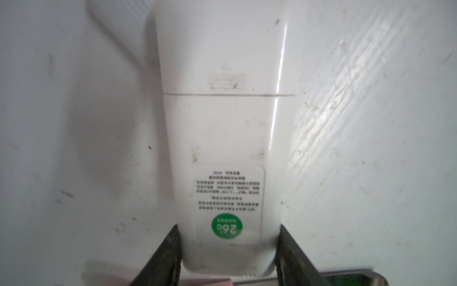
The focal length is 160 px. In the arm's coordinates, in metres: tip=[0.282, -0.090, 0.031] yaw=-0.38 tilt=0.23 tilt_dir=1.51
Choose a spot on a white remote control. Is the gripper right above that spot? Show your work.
White remote control: pixel (222, 129)
Where the gripper would land: (226, 232)
Gap right in the image ≈ 0.000 m
Gap up in the image ≈ 0.059 m
Image right, in the arm's axes = (cos(yaw), sin(yaw)) = (cos(-0.38), sin(-0.38)) = (0.929, -0.371)
Image up, in the arm's axes = (-sin(yaw), cos(yaw)) = (0.371, 0.929)
Move = gap right · image right + gap up · image up = 0.000 · (0.929, -0.371) + 0.059 · (0.371, 0.929) = (0.022, 0.055) m
Target = tip + move = (0.282, -0.090) + (0.022, 0.055) = (0.304, -0.035) m
Distance to move = √(0.022² + 0.055²) = 0.059 m
Lined up (within 0.02 m)? 0.059 ≥ 0.02, so no
